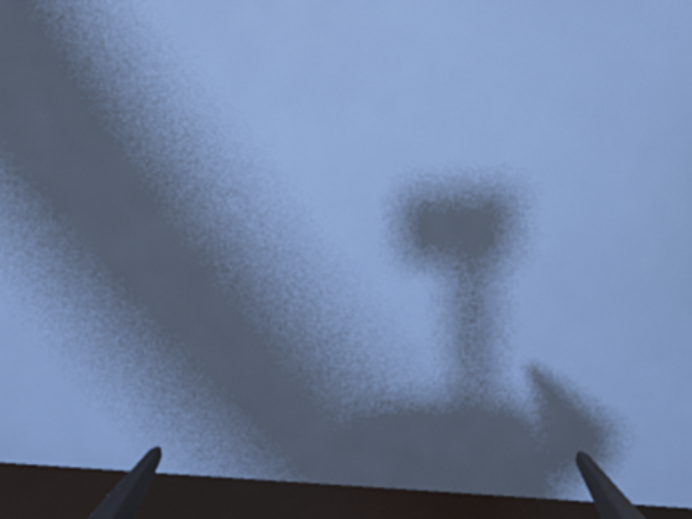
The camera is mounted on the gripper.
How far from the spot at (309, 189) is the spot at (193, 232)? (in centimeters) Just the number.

5.1

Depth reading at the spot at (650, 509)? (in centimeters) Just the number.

37.5

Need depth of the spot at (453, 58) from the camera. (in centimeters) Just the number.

16.7

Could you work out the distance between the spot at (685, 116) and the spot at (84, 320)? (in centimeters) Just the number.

25.8

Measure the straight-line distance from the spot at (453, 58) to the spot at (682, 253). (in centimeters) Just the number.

12.4

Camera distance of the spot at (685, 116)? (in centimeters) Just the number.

17.1

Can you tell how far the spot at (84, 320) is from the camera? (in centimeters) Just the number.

21.1

